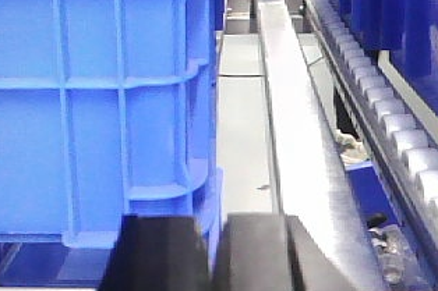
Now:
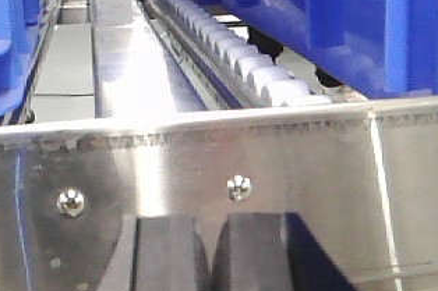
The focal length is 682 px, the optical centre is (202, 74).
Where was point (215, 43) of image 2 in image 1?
[382, 118]
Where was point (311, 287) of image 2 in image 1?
on the gripper
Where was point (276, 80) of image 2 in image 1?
out of view
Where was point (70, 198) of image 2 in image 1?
out of view
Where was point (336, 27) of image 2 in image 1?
out of view
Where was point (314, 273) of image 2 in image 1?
on the gripper
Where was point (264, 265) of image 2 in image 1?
on the gripper
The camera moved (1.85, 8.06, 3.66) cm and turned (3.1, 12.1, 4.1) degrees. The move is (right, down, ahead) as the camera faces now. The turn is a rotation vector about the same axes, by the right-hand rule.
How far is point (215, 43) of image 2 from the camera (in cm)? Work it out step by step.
In image 1: (382, 118)
Lens distortion: small
Without the rotation = (382, 118) rotated by (-3.1, -12.1, -4.1) degrees = (238, 146)
Parallax in y = 146 - 43 = 103 px
Pixels from centre = 146 - 74 = 72 px
Depth = (focal length * move down - pixels from centre * move ahead) / parallax = (682 * 8.06 - 72 * 3.66) / 103 = (5496.92 - 263.52) / 103 = 5233.4 / 103 = 50.8 cm
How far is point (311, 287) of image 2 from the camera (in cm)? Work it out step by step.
In image 1: it moves with the camera, so can't triangulate
Depth by eye ≈ 8.8 cm
